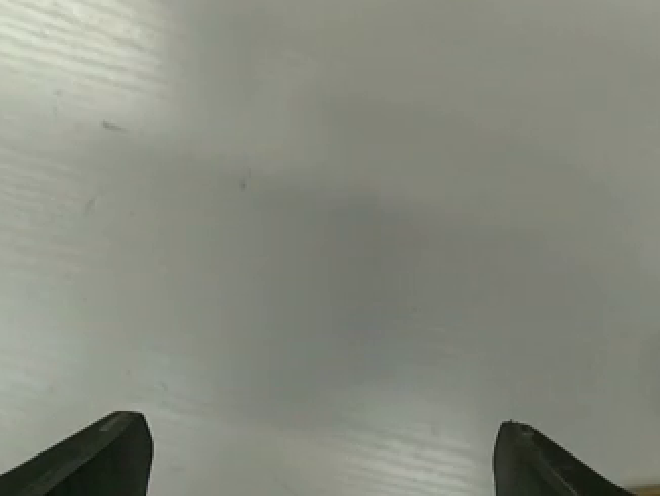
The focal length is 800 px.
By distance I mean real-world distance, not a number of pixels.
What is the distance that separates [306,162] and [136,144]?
0.057 metres

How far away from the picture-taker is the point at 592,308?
0.309 m

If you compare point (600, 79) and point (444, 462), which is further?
point (444, 462)

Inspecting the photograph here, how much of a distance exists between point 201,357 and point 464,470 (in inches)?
4.63

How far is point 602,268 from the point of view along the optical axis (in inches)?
12.02

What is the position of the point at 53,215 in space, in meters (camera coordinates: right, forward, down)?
(-0.092, 0.271, -0.010)

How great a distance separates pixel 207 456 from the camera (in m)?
0.299

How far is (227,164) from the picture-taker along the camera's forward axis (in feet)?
0.904

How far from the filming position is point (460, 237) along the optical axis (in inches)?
11.57

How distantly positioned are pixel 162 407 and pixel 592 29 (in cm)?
20.4

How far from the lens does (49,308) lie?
10.92 inches

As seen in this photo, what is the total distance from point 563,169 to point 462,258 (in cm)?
4.9

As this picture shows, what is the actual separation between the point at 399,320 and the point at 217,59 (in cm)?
11.2

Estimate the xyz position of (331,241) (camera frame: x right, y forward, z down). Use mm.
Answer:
(0, 287, -2)

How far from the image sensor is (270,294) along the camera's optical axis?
28.8 cm

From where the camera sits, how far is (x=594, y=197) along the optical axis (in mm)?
298

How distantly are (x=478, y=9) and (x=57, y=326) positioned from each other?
181mm

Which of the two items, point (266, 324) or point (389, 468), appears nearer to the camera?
point (266, 324)

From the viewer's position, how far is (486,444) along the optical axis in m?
0.316

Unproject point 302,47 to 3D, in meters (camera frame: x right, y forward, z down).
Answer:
(-0.009, 0.271, -0.065)

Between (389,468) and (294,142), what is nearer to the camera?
(294,142)
